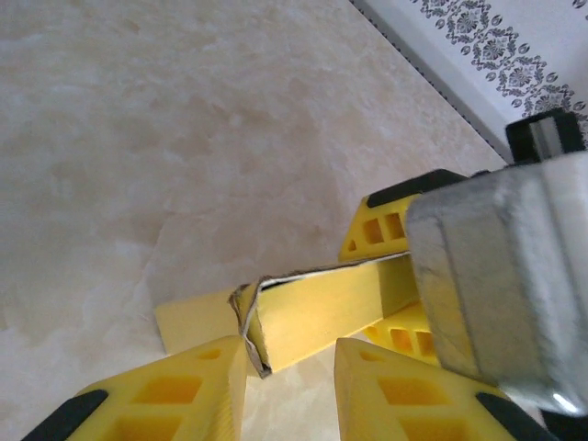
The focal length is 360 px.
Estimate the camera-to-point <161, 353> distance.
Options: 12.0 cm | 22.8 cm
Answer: 22.8 cm
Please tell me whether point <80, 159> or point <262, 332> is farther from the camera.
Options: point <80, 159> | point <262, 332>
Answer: point <80, 159>
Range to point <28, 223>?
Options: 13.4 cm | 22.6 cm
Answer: 22.6 cm
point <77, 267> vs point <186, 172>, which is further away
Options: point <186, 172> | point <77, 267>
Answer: point <186, 172>
